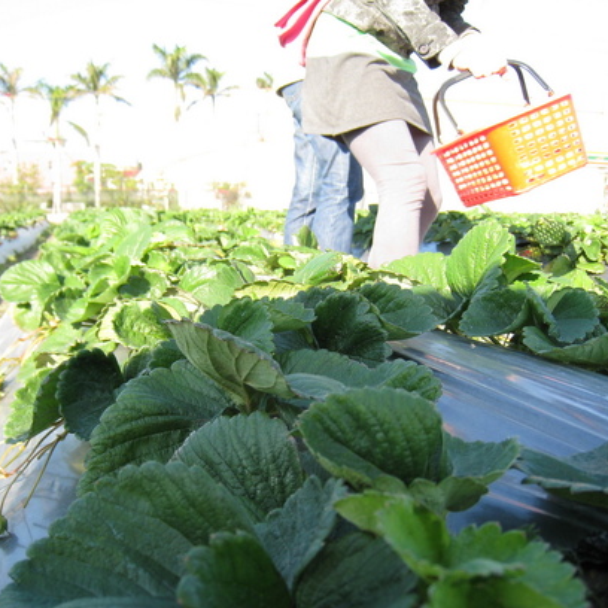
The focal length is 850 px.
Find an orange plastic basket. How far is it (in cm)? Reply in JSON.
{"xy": [511, 148], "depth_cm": 251.3}
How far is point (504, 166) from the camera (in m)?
2.565
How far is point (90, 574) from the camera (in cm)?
69.8
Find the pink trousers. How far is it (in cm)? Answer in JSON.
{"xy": [398, 185], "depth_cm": 218.9}
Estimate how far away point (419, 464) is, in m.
0.719
